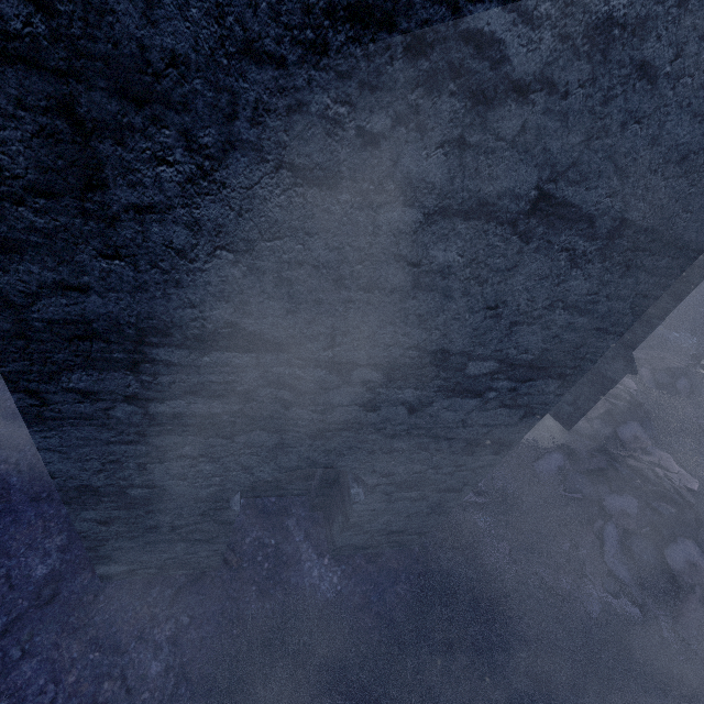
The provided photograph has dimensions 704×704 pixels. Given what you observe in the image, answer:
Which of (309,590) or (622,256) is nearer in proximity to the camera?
(622,256)

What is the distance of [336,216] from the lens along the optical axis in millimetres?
1414

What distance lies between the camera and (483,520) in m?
4.87

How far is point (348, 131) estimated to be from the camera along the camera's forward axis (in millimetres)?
1221

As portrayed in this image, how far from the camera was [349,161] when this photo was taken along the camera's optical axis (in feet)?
4.22

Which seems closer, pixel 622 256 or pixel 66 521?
pixel 622 256

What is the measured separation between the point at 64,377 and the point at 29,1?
55.3 inches

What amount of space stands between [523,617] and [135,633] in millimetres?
4061

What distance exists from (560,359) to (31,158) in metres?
2.80

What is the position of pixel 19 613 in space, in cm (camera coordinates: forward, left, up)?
(306, 290, -227)

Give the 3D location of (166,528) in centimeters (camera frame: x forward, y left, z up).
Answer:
(290, 153, -145)

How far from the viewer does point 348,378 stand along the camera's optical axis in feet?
6.85

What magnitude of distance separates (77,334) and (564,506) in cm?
630

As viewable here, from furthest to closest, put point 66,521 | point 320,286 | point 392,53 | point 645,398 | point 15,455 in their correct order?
point 645,398 > point 15,455 > point 66,521 > point 320,286 > point 392,53

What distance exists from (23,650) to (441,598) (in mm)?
3800

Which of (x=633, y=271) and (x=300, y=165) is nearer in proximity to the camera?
(x=300, y=165)

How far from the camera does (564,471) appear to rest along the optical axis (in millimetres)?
5664

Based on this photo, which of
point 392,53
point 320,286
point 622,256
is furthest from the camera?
point 622,256

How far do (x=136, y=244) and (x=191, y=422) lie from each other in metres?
1.12

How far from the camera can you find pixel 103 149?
3.68ft

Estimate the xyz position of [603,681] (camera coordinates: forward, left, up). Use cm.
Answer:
(362, -259, -339)

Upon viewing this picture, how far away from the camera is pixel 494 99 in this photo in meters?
1.24

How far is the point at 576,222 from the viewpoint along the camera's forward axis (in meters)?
1.66
